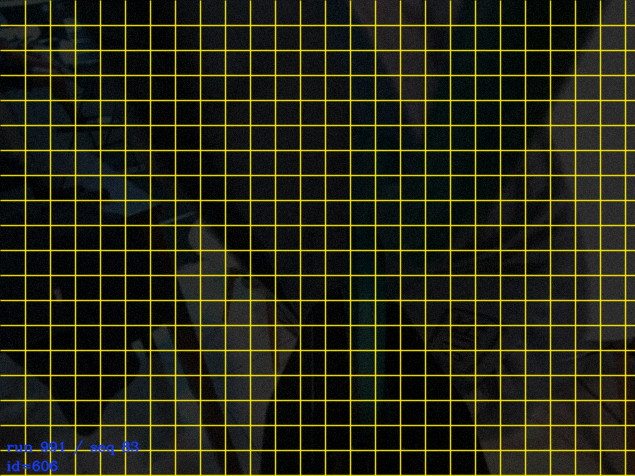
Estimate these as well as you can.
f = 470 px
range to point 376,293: 7.7 cm
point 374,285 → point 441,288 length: 4.4 cm
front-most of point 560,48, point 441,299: point 560,48
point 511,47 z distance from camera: 5.7 cm
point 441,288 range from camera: 11.5 cm
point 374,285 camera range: 7.7 cm
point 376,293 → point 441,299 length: 4.6 cm
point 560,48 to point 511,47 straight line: 0.6 cm
